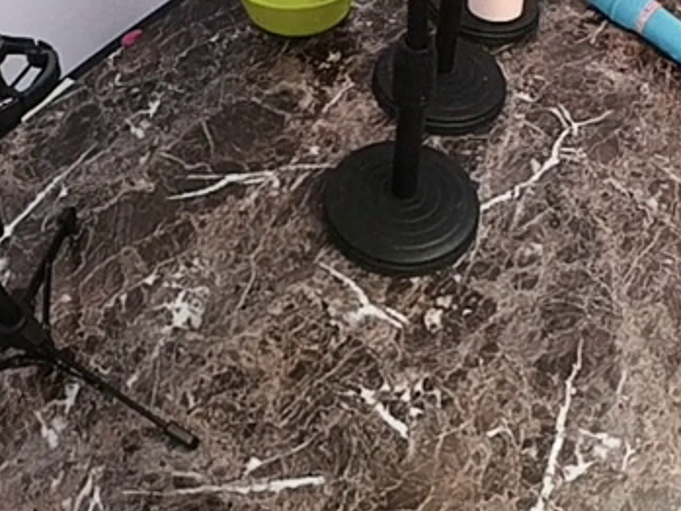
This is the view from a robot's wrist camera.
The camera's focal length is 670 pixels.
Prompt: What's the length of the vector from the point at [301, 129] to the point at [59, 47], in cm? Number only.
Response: 24.3

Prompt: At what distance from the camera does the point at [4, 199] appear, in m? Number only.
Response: 0.473

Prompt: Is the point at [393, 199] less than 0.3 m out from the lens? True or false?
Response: false

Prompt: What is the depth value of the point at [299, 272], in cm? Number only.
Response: 44.0

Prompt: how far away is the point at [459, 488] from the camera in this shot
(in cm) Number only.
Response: 36.3

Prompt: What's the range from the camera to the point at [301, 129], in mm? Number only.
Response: 509

